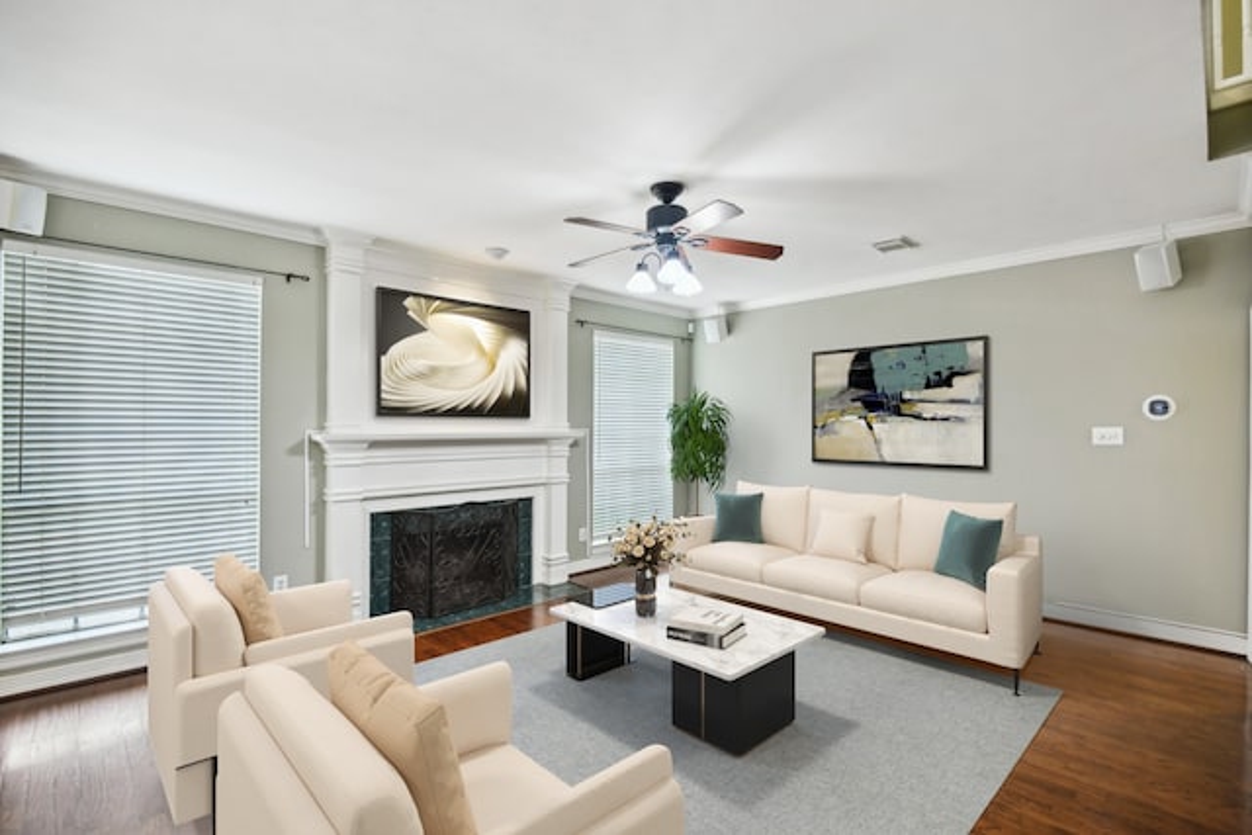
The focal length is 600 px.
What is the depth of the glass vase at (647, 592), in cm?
318.9
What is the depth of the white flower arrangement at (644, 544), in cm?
316.4
